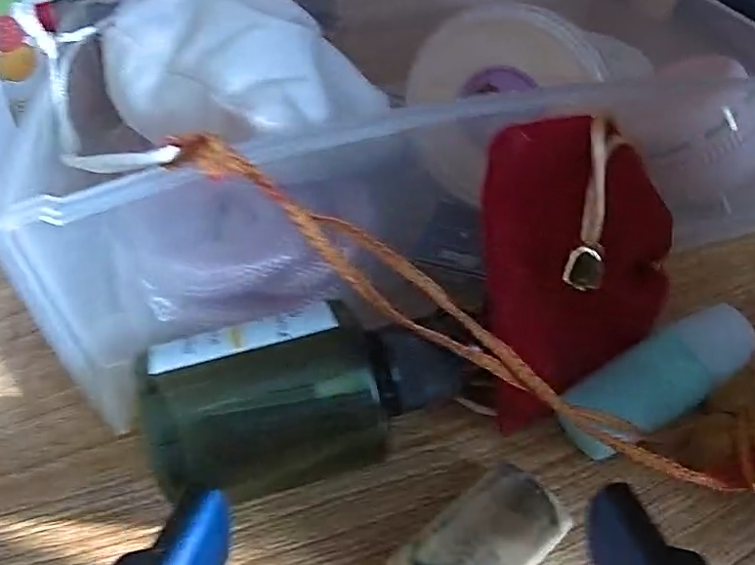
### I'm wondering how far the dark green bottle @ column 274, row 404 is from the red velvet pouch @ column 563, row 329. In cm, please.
I'd say 6.9 centimetres.

